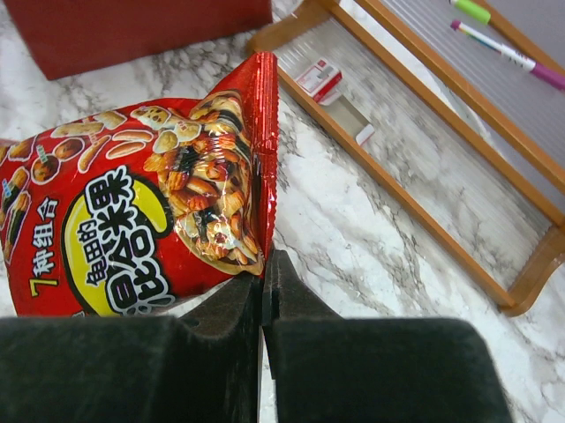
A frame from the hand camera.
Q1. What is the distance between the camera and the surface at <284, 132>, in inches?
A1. 18.4 in

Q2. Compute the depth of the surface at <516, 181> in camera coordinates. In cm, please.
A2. 50.3 cm

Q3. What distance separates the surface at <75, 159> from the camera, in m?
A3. 0.118 m

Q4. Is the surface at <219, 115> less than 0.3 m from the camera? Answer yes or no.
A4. yes

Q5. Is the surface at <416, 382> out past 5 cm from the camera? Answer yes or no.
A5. no

